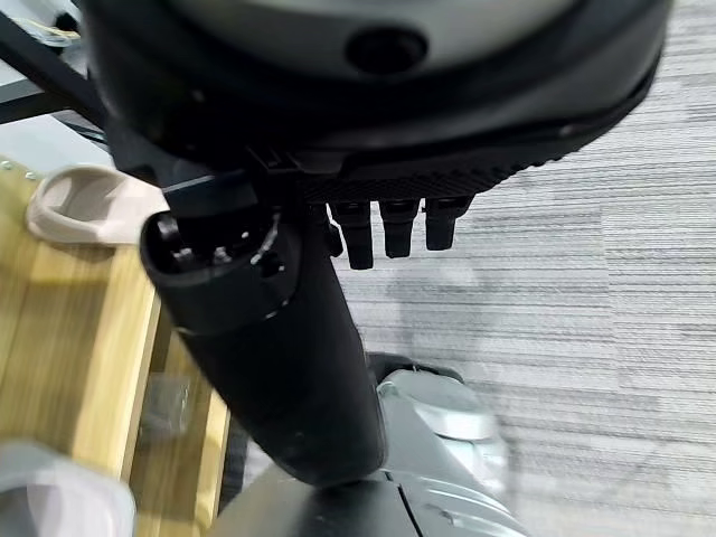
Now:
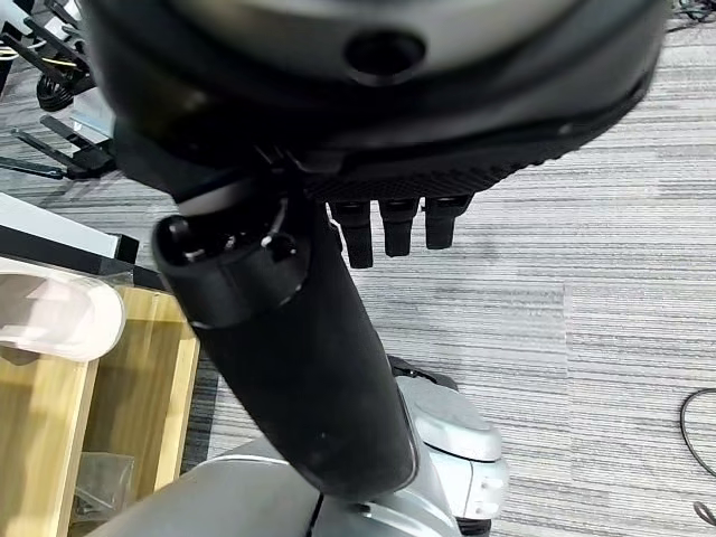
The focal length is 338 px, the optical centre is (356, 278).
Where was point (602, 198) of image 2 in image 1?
[633, 124]
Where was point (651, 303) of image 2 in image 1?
[689, 216]
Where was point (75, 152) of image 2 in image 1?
hidden
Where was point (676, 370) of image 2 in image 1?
out of view
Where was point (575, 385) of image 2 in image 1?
[617, 297]
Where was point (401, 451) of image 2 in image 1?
on the gripper
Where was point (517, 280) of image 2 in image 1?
[553, 205]
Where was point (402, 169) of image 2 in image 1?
on the gripper
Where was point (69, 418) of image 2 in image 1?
[143, 303]
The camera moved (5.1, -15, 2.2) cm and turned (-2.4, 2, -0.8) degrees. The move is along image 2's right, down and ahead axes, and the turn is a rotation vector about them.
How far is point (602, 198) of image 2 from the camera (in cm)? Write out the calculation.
In image 1: (633, 124)
Lens distortion: small
Corrected for the turn = (633, 124) rotated by (2.4, -2, 0.8) degrees = (621, 115)
Disparity in y = 115 - 198 = -83 px
Pixels from centre = 115 - 278 = -163 px
Depth = (focal length × move down - pixels from centre × move ahead) / disparity = (338 × (-15) - (-163) × 2.2) / (-83) = (-5070 - (-358.6)) / (-83) = -4711.4 / (-83) = 56.8 cm
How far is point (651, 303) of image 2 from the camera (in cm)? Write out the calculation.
In image 1: (689, 216)
Lens distortion: small
Corrected for the turn = (689, 216) rotated by (2.4, -2, 0.8) degrees = (670, 208)
Disparity in y = 208 - 303 = -95 px
Pixels from centre = 208 - 278 = -70 px
Depth = (focal length × move down - pixels from centre × move ahead) / disparity = (338 × (-15) - (-70) × 2.2) / (-95) = (-5070 - (-154)) / (-95) = -4916 / (-95) = 51.7 cm
